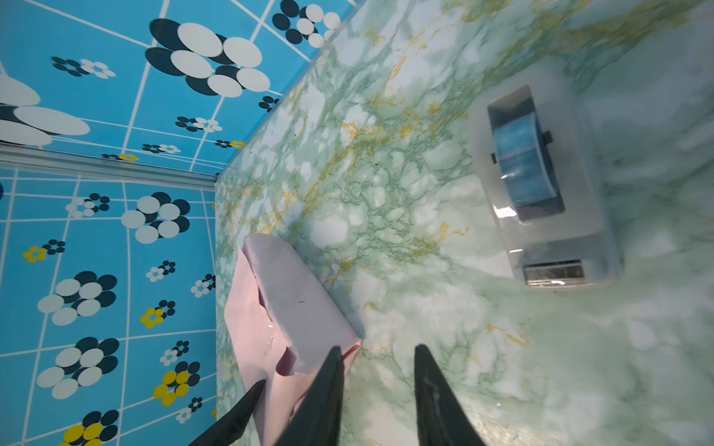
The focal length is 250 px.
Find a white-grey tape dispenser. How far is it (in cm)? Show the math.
Pixel: (549, 231)
Endpoints: (508, 80), (575, 286)
Size in the image = sqrt((575 - 508)^2 + (286 - 80)^2) = 217 px
Physical size ≈ 10.7 cm
Depth = focal length * physical size / size in the image = 250 * 10.7 / 217 = 12.3 cm
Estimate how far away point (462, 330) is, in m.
0.201
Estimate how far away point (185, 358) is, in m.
0.679
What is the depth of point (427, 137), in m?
0.231
